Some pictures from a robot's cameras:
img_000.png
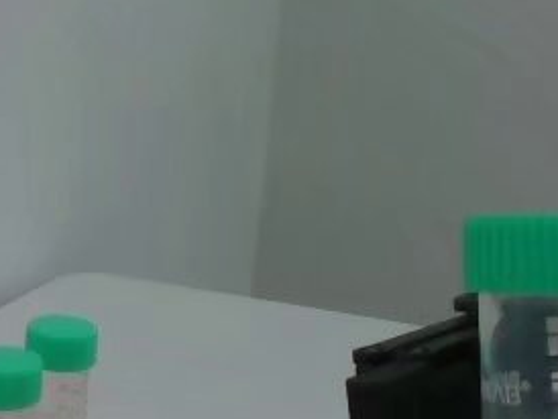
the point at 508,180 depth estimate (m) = 0.944
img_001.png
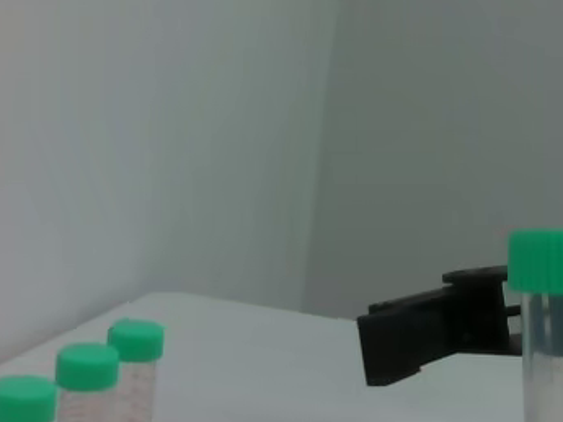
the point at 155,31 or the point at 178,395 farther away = point at 155,31
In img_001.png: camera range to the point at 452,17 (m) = 0.948
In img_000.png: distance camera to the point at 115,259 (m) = 0.759
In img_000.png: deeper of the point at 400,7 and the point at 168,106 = point at 400,7
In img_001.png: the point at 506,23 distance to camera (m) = 0.934
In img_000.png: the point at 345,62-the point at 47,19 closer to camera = point at 47,19
